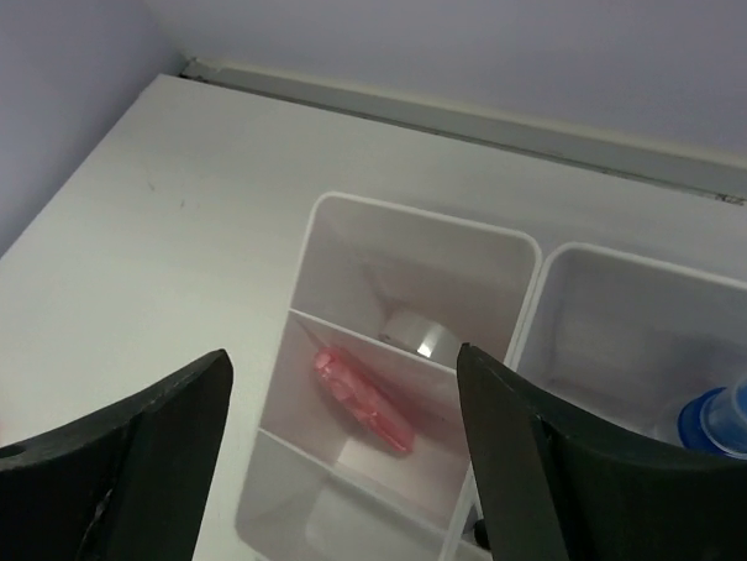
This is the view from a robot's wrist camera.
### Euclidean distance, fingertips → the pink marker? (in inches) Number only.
3.4

